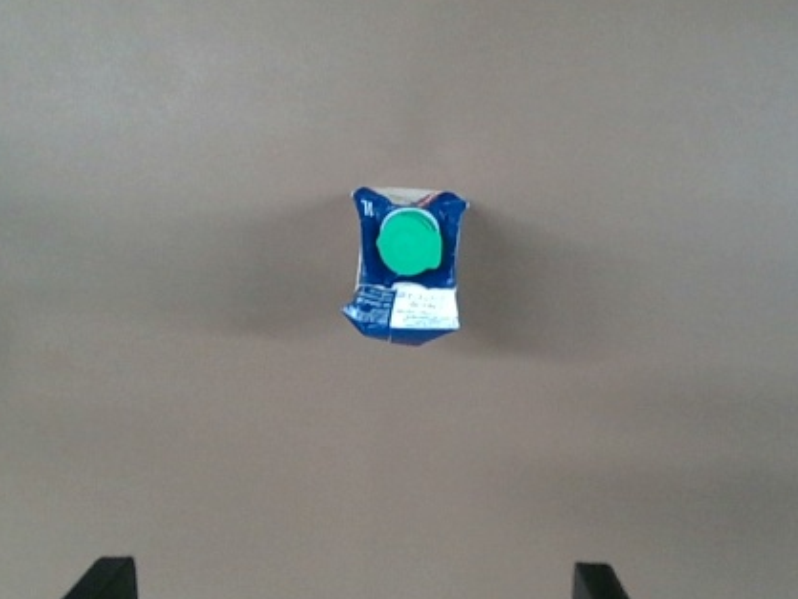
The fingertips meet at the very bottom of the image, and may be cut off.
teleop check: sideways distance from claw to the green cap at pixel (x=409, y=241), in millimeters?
12 right
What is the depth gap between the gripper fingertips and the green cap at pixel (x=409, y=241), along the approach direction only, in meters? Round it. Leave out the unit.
0.22
